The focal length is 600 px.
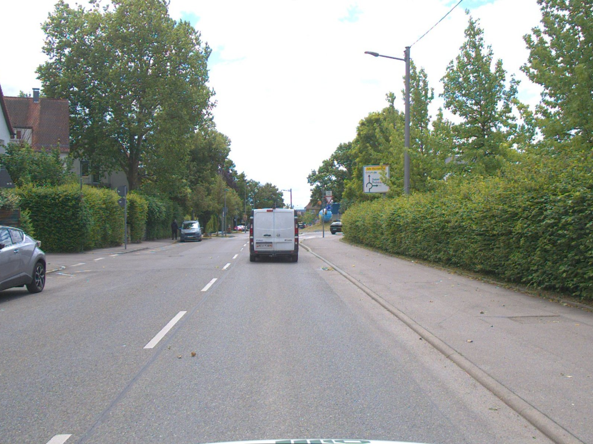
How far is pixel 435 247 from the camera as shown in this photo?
19.1m

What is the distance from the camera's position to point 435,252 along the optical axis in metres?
19.3

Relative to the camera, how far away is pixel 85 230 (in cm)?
2940

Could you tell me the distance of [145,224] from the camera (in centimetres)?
4453

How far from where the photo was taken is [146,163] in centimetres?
6360

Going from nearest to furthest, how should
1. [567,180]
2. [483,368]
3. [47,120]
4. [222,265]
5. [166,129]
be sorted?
[483,368]
[567,180]
[222,265]
[47,120]
[166,129]

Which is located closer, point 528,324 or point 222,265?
point 528,324

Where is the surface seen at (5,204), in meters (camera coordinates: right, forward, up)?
(-10.34, 21.14, 0.58)

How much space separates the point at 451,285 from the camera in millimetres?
12975

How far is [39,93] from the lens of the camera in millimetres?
52184

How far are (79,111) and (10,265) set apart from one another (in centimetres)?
5404

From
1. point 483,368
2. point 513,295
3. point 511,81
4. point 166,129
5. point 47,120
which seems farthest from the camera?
point 166,129

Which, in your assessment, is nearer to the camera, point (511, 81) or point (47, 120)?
point (511, 81)

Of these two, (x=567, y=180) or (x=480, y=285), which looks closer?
(x=567, y=180)

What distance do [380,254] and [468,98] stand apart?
261 inches

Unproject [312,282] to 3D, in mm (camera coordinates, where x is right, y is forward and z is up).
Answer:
(387, 14618, -1420)

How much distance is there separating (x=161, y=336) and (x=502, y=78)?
1799cm

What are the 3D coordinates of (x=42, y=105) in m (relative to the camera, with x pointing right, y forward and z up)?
(-22.21, 52.16, 9.72)

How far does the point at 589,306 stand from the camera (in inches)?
375

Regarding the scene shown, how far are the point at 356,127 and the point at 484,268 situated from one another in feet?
90.6

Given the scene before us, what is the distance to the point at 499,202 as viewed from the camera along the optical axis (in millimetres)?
13430

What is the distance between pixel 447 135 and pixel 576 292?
12290 millimetres

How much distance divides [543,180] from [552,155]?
1226mm
